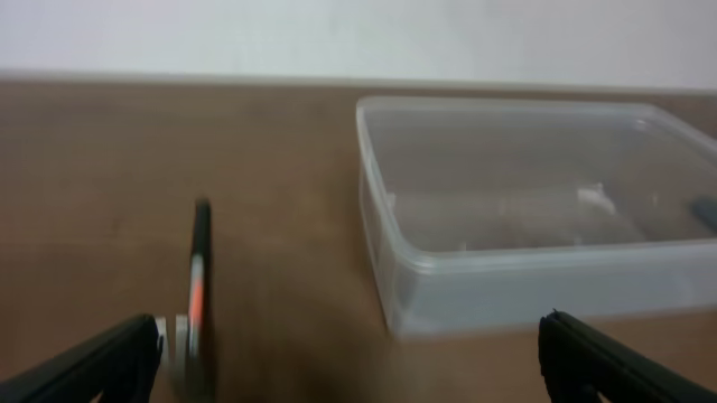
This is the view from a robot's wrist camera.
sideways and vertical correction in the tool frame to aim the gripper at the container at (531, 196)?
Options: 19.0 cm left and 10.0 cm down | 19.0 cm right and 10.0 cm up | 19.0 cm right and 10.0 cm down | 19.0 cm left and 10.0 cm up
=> 19.0 cm right and 10.0 cm down
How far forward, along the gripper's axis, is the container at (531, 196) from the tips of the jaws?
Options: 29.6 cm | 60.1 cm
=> 29.6 cm
